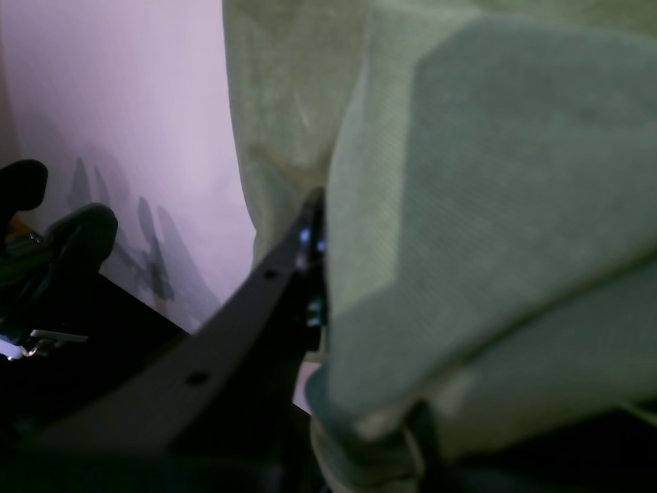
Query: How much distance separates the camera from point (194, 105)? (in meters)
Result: 0.211 m
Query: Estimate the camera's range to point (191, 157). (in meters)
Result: 0.233 m
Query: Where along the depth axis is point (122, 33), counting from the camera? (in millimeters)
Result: 222 mm
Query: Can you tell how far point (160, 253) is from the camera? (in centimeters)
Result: 31.5 cm
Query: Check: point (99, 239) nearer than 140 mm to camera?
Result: nope
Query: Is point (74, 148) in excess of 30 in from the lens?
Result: nope
